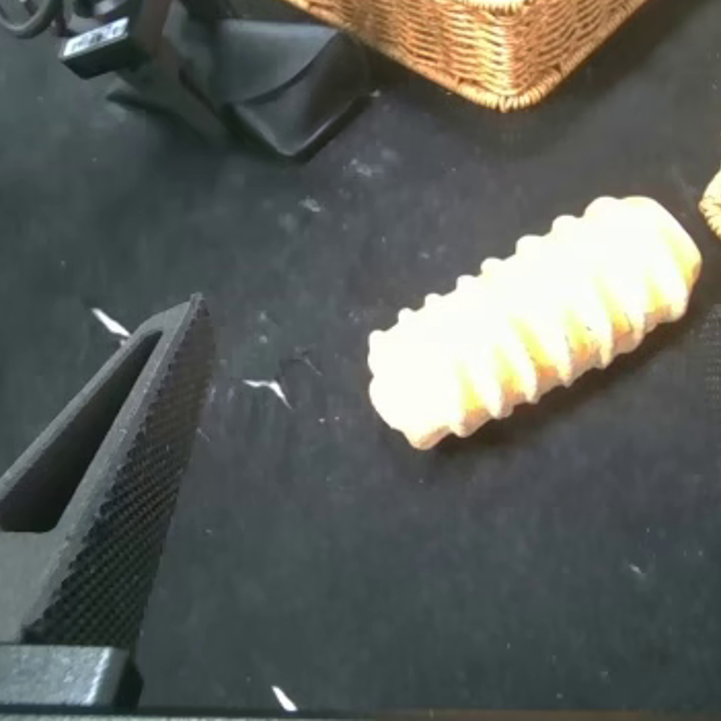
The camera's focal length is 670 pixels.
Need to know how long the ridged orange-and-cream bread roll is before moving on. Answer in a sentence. The real-world length of the ridged orange-and-cream bread roll comes to approximately 0.146m.
